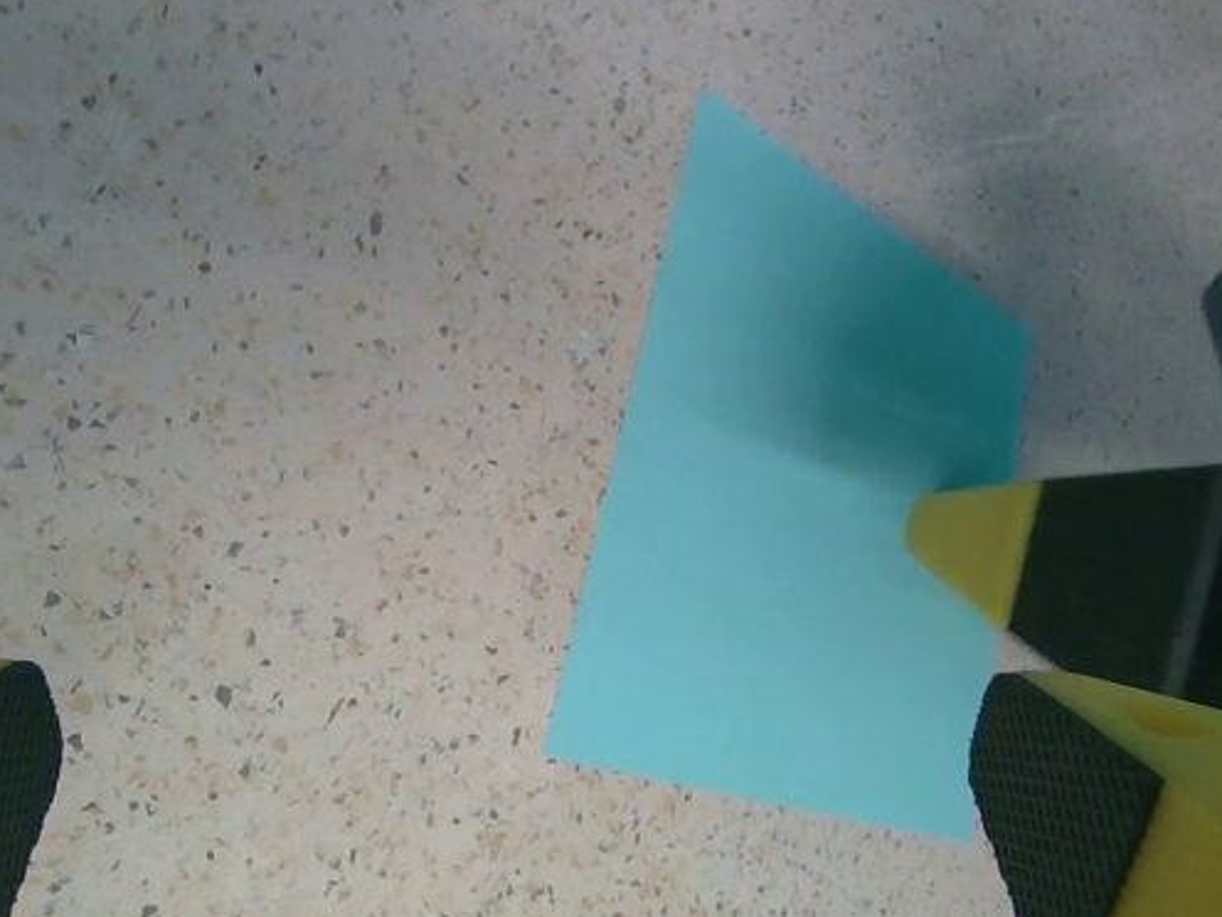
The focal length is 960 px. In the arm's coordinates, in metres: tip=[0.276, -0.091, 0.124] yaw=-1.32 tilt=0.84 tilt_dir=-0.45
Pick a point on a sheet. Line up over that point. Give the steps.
Sheet: at (797, 558)
Spot straight below the gripper: (173, 597)
Gap right in the image ≈ 0.184 m
Gap up in the image ≈ 0.001 m
Image right, in the arm's axes = (cos(yaw), sin(yaw)) = (cos(-1.32), sin(-1.32)) = (0.248, -0.969)
Image up, in the arm's axes = (-sin(yaw), cos(yaw)) = (0.969, 0.248)
Move = gap right × image right + gap up × image up = 0.184 × (0.248, -0.969) + 0.001 × (0.969, 0.248) = (0.047, -0.178) m
New position = tip + move = (0.276, -0.091) + (0.047, -0.178) = (0.323, -0.269) m
Length of the move = √(0.047² + (-0.178)²) = 0.184 m
Lined up already (within 0.02 m)? 0.184 ≥ 0.02, so no
